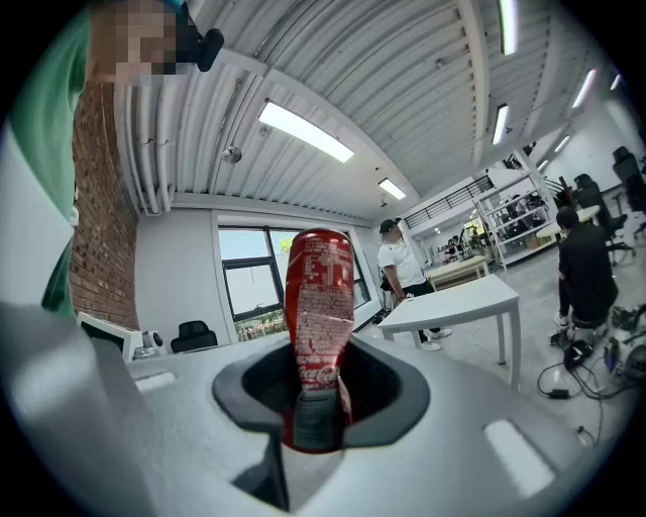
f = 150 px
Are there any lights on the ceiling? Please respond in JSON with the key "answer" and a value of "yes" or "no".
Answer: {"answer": "yes"}
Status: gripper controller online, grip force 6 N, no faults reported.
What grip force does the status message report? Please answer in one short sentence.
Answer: The reported grip force is 6 N.
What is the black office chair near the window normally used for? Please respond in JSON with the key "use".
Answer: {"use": "sitting"}
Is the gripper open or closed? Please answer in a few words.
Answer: Closed around an object.
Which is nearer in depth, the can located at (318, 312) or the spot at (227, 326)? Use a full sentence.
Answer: Of the can located at (318, 312) and the spot at (227, 326), the lower depth value goes to the can located at (318, 312).
